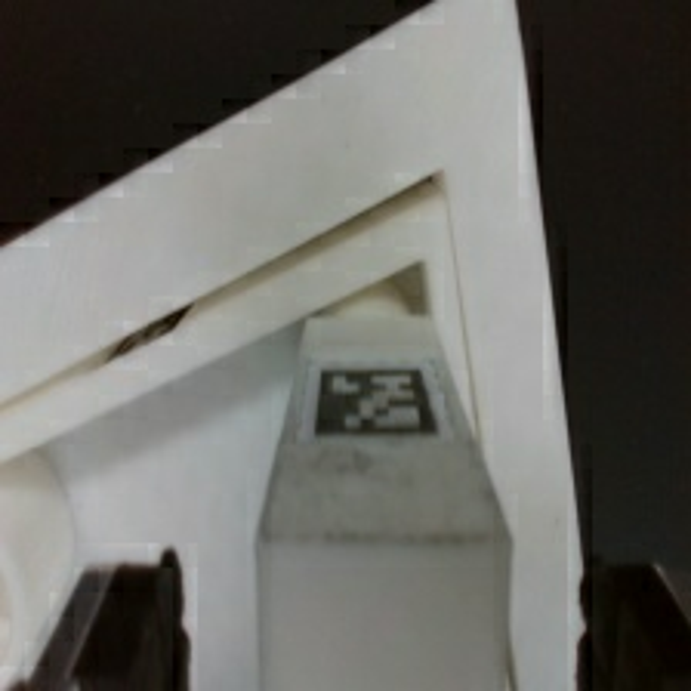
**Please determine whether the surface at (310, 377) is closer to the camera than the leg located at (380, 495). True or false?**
false

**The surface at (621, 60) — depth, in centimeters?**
13.3 cm

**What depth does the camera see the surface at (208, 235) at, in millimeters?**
115 mm

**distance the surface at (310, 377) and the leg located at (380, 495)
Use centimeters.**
3.3 cm

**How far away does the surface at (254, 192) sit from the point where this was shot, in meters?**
0.114 m

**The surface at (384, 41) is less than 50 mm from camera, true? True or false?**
false

